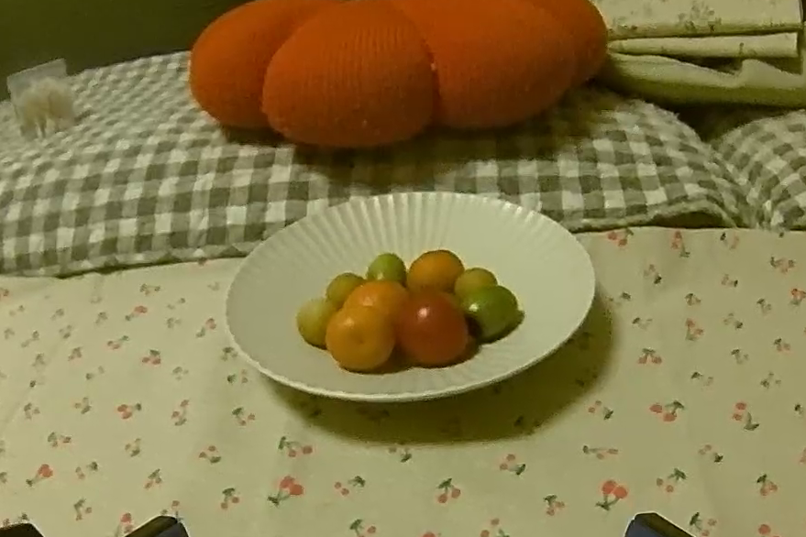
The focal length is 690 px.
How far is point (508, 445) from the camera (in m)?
0.331
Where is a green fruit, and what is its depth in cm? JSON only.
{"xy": [491, 309], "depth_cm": 36.7}
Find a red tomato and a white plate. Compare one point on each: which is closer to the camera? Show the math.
Red tomato: at (430, 322), depth: about 35.3 cm
White plate: at (532, 256), depth: about 41.6 cm
Compare the depths: 35.3 < 41.6
Answer: red tomato
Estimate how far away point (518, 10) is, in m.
0.463
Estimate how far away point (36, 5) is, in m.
0.888
